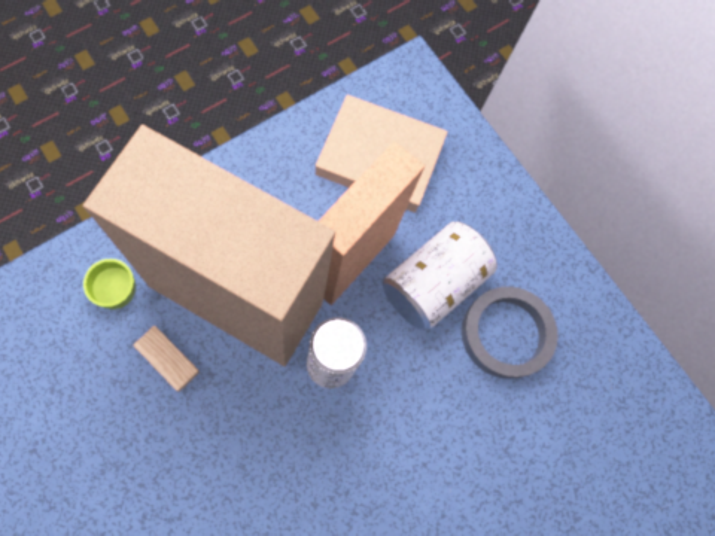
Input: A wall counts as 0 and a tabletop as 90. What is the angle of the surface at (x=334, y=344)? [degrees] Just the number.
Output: 90
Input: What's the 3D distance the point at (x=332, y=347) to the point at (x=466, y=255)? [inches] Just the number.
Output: 7.6
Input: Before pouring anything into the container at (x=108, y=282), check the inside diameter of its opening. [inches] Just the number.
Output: 2.0
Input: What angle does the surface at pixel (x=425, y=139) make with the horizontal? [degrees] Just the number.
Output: 0
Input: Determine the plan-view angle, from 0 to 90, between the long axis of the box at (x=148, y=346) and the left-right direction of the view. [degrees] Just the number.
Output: 43
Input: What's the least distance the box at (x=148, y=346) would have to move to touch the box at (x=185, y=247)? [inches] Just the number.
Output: 1.4
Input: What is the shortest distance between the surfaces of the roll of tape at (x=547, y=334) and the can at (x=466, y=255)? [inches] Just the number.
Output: 0.4
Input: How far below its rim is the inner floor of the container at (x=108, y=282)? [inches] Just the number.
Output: 0.8
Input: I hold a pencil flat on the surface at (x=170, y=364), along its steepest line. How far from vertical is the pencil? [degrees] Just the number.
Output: 90
